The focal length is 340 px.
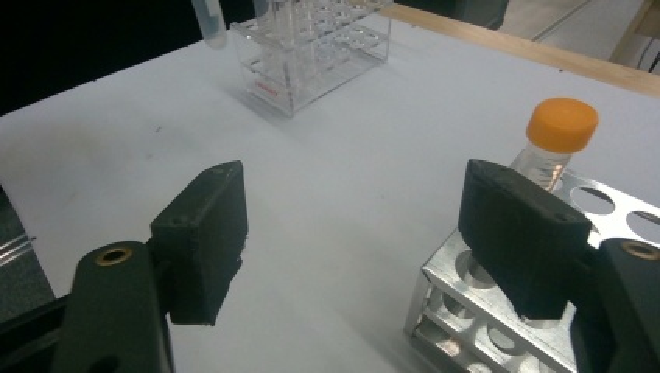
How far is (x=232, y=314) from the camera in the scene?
0.207 meters

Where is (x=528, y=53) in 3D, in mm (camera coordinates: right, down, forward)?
(266, -179, 447)

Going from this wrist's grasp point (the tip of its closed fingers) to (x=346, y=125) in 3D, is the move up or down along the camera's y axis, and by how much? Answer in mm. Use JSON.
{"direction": "up", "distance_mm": 69}

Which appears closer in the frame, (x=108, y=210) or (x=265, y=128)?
(x=108, y=210)

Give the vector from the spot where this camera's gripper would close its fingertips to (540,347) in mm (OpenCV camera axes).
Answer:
(67, 49, 8)

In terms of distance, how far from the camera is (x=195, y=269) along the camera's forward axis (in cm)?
7.1

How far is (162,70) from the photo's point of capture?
0.418 metres

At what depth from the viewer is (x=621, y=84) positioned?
0.390 meters

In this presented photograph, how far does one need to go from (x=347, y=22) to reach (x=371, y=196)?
7.13 inches

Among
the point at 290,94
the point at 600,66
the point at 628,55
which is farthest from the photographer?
the point at 628,55

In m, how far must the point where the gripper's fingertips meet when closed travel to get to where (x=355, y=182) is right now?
0.166

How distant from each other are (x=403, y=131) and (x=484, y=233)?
0.791ft

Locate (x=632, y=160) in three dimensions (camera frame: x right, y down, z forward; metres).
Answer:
(0.253, -0.022, 0.279)

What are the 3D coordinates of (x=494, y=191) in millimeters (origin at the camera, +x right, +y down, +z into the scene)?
(41, 1, 83)

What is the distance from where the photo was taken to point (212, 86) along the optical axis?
1.270 ft

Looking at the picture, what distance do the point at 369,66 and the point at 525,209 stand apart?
356mm

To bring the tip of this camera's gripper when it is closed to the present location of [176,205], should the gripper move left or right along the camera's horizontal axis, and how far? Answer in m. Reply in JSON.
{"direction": "left", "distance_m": 0.043}

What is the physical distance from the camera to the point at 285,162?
0.297 metres

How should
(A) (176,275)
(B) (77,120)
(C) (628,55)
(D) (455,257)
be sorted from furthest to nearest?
(C) (628,55), (B) (77,120), (D) (455,257), (A) (176,275)

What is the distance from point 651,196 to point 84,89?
1.849ft

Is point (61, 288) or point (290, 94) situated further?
point (290, 94)

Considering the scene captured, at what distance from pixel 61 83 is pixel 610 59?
171.0 centimetres

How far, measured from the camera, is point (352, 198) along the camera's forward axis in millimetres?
267

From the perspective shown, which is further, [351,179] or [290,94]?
[290,94]

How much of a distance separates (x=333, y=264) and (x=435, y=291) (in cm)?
8.4

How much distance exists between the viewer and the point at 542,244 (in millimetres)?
69

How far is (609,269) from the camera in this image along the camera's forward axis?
6.1cm
